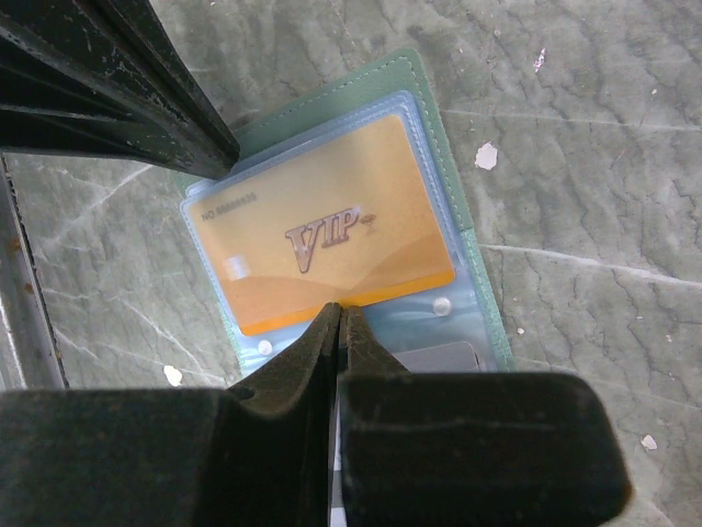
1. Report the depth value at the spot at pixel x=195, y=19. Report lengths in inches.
6.4 in from the camera.
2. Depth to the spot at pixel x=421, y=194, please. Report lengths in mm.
135 mm, roughly.
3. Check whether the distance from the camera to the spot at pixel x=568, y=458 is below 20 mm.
no
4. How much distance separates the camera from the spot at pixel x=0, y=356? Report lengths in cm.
I'd estimate 23.7 cm.
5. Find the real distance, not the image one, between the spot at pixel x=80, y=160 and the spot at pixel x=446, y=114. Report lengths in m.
Roughly 0.166 m.
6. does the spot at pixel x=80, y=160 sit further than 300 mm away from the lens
no
